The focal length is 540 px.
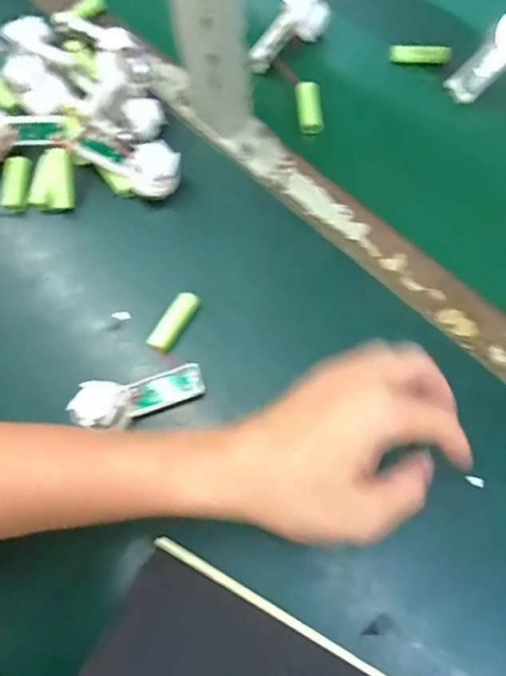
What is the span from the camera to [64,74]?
1.611 ft

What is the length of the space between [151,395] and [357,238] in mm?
214

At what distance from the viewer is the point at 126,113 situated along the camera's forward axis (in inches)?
18.07

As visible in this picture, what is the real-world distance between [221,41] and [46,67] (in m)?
0.184

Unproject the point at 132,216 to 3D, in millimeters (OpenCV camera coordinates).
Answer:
(-105, -106, 473)

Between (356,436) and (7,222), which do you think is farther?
(7,222)

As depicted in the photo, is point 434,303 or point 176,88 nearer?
point 434,303

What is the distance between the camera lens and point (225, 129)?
0.493 metres

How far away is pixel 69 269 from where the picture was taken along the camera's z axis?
0.462m

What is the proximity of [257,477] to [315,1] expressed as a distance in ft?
1.537

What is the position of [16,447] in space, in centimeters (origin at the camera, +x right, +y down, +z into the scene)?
(-12.8, 5.9, 29.3)

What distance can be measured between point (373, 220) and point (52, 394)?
0.305 meters

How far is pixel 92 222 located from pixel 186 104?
146 millimetres

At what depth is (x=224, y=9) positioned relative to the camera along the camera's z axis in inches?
15.39

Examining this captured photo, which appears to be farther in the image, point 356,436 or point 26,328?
point 26,328

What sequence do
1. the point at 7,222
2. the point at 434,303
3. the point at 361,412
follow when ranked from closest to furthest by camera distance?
the point at 361,412, the point at 434,303, the point at 7,222

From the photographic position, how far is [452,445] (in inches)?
11.92

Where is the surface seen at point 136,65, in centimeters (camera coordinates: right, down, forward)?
(-10.0, -23.4, 46.4)

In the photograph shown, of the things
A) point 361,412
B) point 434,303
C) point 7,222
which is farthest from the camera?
point 7,222

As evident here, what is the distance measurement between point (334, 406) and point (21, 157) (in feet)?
1.250

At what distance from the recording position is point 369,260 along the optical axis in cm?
44.8

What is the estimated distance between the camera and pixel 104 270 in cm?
46.2

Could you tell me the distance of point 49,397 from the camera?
1.423ft
